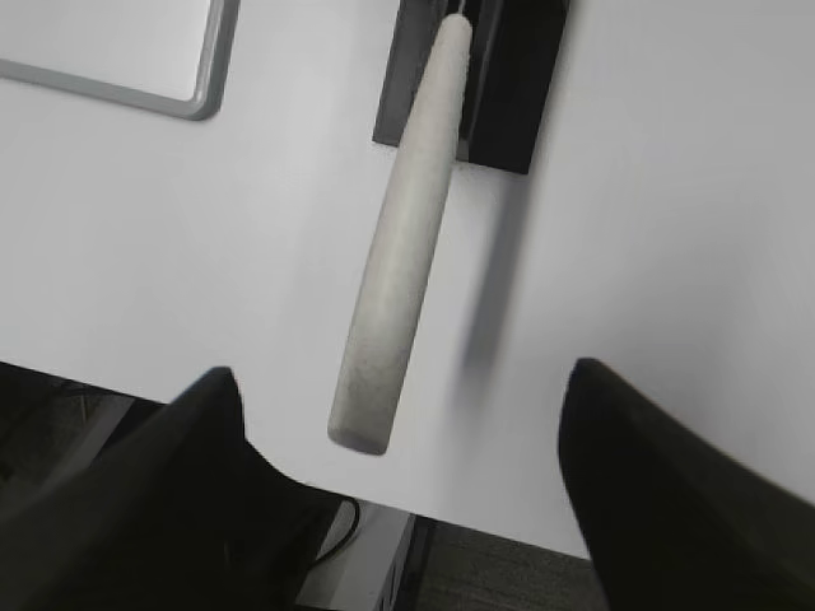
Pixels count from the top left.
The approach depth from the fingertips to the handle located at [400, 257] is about 5.8 cm.
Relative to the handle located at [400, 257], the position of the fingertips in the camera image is lower.
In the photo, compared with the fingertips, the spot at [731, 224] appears higher.
